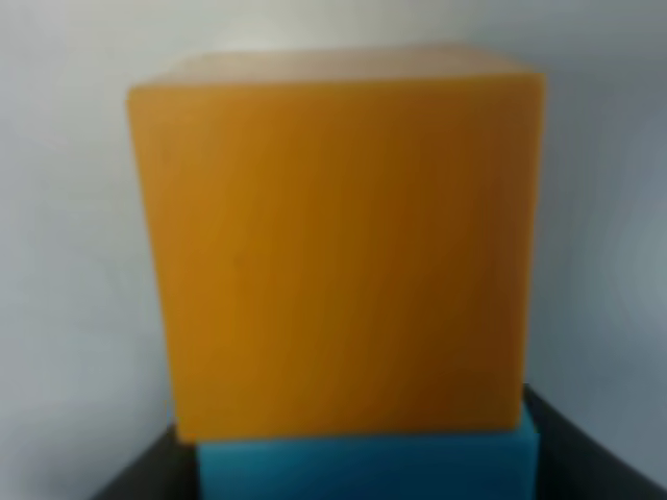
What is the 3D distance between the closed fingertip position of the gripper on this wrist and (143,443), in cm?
3.7

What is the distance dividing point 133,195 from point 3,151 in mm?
23

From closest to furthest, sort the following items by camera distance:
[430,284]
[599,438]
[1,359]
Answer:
[430,284], [599,438], [1,359]

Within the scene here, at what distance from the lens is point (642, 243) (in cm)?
11.8

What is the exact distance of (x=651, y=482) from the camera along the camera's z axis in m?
0.090

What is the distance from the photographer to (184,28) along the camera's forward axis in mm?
105

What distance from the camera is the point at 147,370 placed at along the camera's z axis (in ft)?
0.418

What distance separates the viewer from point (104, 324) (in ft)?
0.403

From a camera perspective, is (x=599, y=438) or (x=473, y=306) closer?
(x=473, y=306)

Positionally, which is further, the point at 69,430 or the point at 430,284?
the point at 69,430

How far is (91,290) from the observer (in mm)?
120

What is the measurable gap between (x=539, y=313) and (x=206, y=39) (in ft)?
0.258

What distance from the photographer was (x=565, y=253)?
11.9cm

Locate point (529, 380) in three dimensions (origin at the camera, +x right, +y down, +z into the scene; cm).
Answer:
(3.9, 2.6, 13.0)

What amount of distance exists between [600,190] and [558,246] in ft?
0.041

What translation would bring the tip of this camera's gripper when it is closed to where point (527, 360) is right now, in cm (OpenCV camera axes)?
(3.6, -0.8, 0.9)

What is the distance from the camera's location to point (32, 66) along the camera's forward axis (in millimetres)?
106

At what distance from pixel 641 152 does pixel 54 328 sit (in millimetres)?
113

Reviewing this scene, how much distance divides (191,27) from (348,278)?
0.054m

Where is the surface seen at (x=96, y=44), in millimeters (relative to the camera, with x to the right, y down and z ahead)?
(-39, -34, 105)

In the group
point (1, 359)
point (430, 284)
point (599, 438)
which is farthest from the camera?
point (1, 359)

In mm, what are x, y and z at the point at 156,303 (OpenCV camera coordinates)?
(-34, 10, 123)

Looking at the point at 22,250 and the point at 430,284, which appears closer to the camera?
the point at 430,284

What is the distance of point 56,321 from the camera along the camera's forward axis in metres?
0.122

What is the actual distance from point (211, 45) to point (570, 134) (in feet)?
0.207

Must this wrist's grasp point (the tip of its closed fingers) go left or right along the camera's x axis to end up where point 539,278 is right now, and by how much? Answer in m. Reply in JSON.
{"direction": "right", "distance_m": 0.036}
